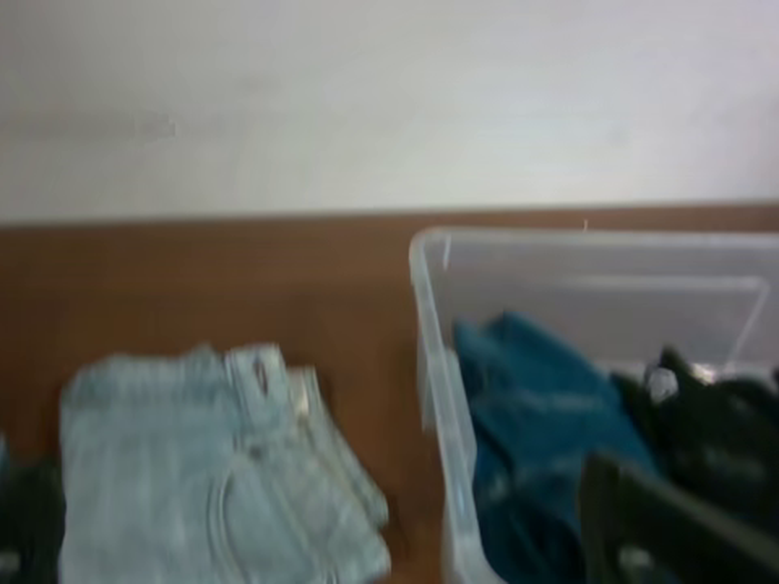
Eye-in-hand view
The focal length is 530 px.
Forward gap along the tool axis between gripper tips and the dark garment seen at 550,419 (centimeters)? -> 20.8 centimetres
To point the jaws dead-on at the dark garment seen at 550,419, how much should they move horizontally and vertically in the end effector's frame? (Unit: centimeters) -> 15.3 centimetres to the right, 15.8 centimetres down
